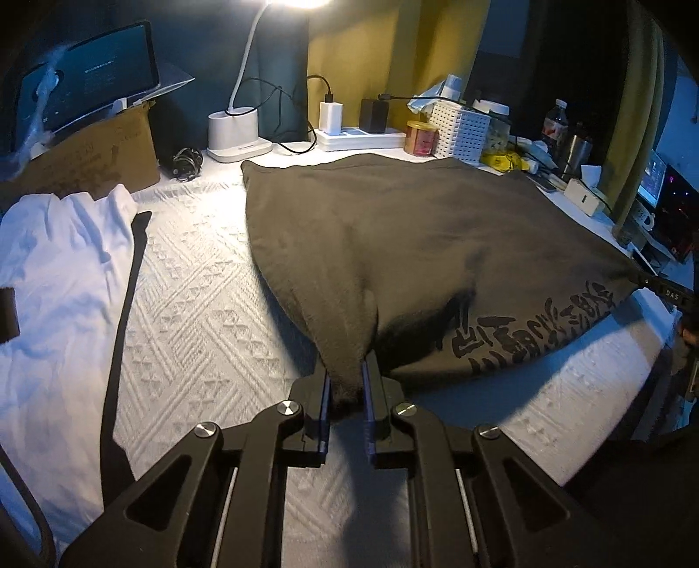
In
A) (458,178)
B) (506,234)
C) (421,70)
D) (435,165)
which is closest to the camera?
(506,234)

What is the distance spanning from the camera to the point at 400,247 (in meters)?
0.201

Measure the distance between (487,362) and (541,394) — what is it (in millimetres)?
82

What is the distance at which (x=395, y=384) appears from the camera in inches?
3.57

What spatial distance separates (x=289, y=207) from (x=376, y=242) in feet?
0.289

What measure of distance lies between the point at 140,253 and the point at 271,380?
191 millimetres

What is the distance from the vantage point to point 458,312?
16.1 cm

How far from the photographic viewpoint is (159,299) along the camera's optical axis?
18.1cm

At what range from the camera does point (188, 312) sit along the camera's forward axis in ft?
0.583

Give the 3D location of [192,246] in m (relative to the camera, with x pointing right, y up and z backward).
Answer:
(-0.149, 0.041, -0.226)

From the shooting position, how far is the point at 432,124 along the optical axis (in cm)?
44.1

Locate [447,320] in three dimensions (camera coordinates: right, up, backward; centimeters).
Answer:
(6.1, -1.9, -15.4)

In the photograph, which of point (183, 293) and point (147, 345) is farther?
point (183, 293)

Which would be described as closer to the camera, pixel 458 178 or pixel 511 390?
pixel 511 390

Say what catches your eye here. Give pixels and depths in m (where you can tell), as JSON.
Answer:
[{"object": "screen", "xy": [92, 83]}, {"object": "white garment", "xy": [66, 271]}, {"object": "white textured tablecloth", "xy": [192, 315], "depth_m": 0.176}, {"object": "black strap", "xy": [127, 306], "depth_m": 0.168}]

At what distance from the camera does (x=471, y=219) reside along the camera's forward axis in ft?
0.827

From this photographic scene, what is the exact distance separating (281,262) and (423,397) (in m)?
0.129

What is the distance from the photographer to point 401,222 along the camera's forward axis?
230 millimetres
